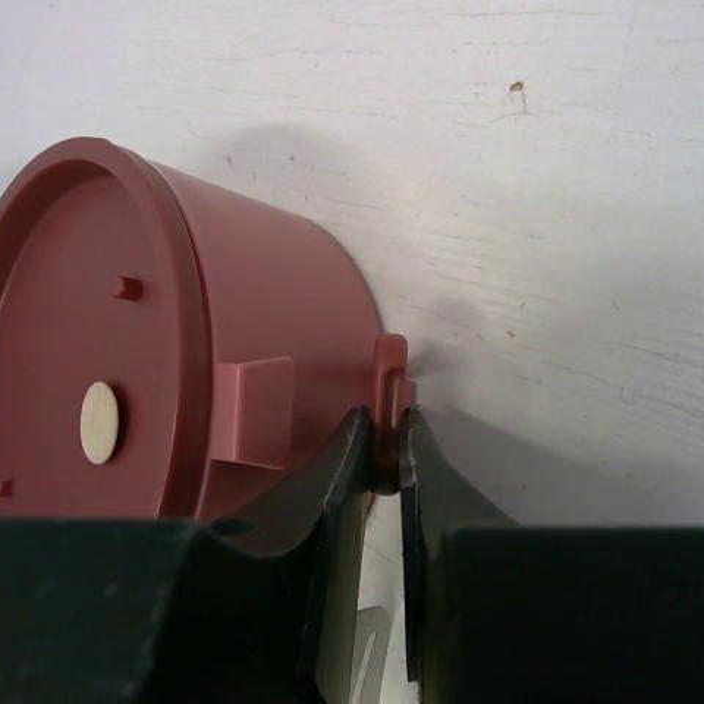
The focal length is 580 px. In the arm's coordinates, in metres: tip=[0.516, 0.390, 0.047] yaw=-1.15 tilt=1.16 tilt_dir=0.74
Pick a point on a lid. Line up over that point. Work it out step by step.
Lid: at (79, 301)
Going straight down, the gripper lands at: (386, 424)
Error right in the image ~ -0.068 m
Error up in the image ~ 0.032 m
Image right, in the arm's axes = (cos(yaw), sin(yaw)) = (cos(-1.15), sin(-1.15)) = (0.408, -0.913)
Image up, in the arm's axes = (-sin(yaw), cos(yaw)) = (0.913, 0.408)
Move = error right * image right + error up * image up = -0.068 * (0.408, -0.913) + 0.032 * (0.913, 0.408) = (0.001, 0.075) m
Goal = tip + move = (0.516, 0.390) + (0.001, 0.075) = (0.517, 0.465) m
Length of the move = sqrt(0.001**2 + 0.075**2) = 0.075 m
Lined up already (within 0.02 m)? 0.075 >= 0.02, so no
